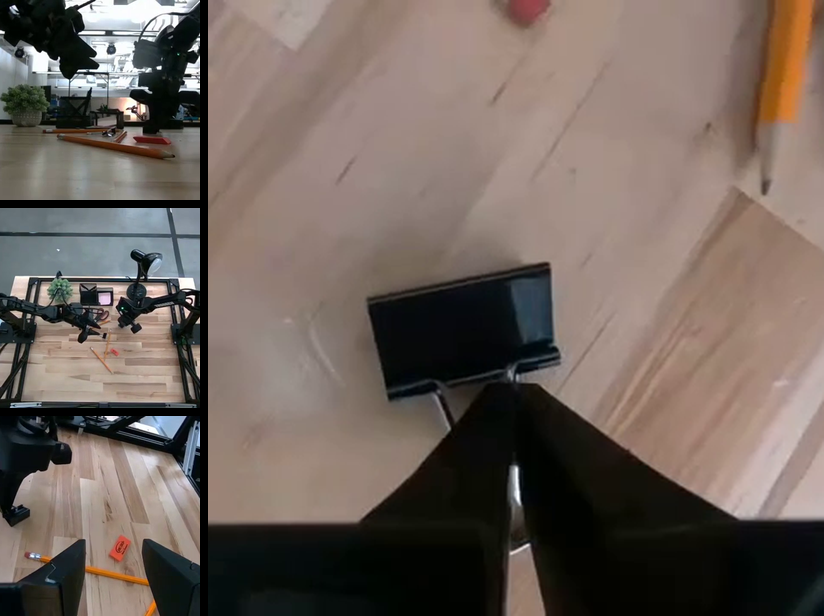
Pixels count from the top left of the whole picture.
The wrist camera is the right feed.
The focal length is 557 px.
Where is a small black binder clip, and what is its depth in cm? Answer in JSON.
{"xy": [459, 331], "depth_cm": 9.8}
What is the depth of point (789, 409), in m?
0.11
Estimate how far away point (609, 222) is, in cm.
10.5
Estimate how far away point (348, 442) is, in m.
0.10
